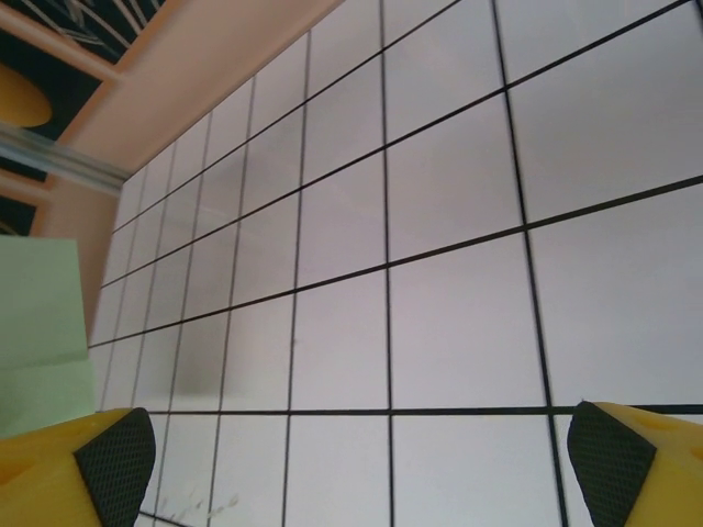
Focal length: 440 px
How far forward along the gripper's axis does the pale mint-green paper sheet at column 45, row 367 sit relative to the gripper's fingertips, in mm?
160
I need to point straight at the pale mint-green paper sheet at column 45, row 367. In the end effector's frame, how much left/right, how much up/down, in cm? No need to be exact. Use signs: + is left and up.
[21, -12]
